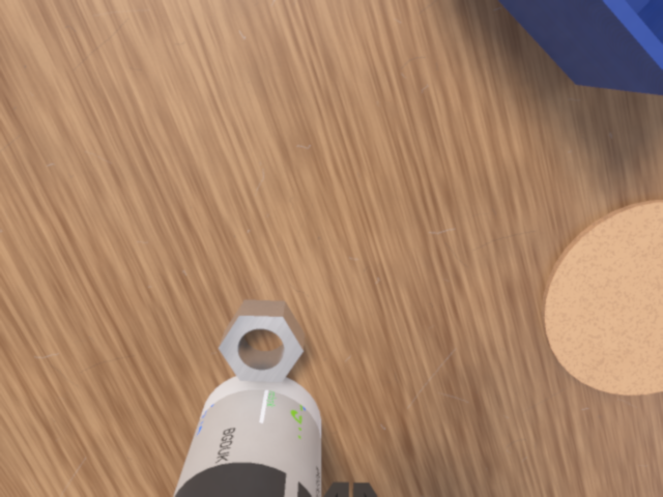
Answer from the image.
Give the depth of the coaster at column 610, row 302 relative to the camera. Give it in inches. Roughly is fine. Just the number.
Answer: 10
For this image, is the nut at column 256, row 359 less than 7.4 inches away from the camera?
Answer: no
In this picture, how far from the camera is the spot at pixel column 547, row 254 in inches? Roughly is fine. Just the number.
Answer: 10
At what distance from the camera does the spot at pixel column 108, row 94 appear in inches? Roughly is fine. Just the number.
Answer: 9
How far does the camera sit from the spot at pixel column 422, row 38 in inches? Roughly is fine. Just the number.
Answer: 9
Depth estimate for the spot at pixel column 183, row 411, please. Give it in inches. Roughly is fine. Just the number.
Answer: 11
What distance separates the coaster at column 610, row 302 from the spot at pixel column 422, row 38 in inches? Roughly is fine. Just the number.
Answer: 6
